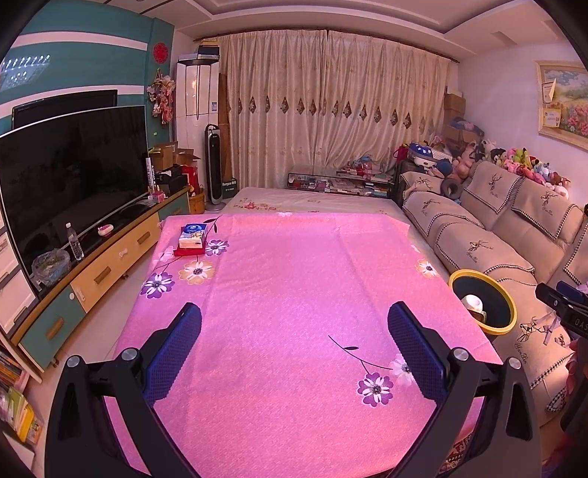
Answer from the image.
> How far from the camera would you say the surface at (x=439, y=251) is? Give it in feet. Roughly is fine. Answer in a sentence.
In camera coordinates, the surface at (x=439, y=251) has a depth of 4 feet.
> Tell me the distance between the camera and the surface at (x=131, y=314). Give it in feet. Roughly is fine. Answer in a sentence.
The surface at (x=131, y=314) lies at roughly 1 foot from the camera.
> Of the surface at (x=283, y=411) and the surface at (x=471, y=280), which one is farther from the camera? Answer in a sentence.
Of the surface at (x=471, y=280) and the surface at (x=283, y=411), the one farther from the camera is the surface at (x=471, y=280).
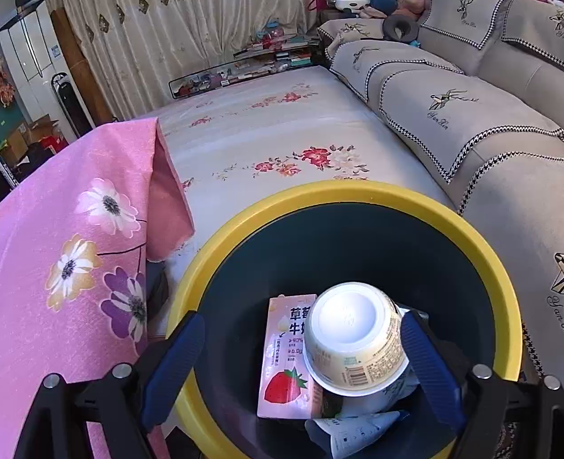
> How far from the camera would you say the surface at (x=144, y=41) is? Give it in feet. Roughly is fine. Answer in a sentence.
In camera coordinates, the surface at (x=144, y=41) has a depth of 6 feet.
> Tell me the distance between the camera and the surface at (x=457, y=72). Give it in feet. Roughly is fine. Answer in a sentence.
The surface at (x=457, y=72) lies at roughly 3 feet from the camera.
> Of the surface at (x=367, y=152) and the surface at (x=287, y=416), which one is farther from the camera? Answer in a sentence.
Of the surface at (x=287, y=416) and the surface at (x=367, y=152), the one farther from the camera is the surface at (x=367, y=152).
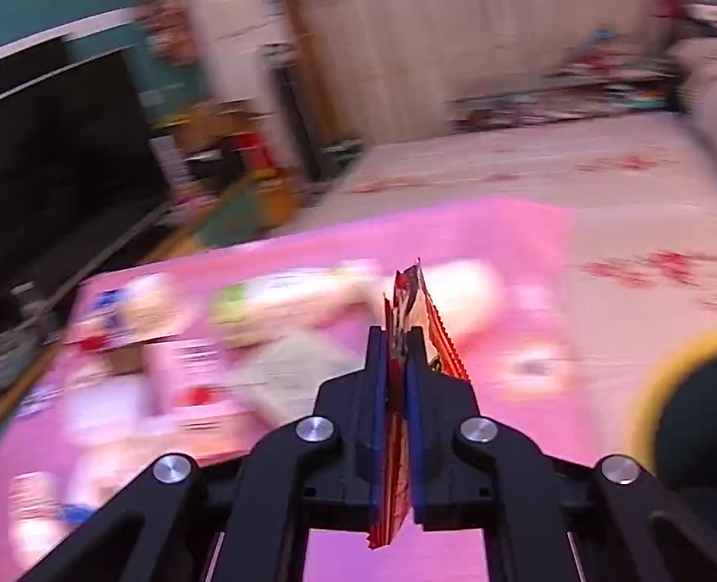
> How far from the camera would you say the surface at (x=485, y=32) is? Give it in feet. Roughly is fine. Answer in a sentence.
In camera coordinates, the surface at (x=485, y=32) has a depth of 8 feet.
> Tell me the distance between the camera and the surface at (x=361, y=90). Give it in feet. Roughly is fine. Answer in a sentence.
The surface at (x=361, y=90) lies at roughly 9 feet from the camera.
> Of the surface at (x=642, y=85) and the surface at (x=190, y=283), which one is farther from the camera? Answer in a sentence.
Of the surface at (x=190, y=283) and the surface at (x=642, y=85), the one farther from the camera is the surface at (x=642, y=85).
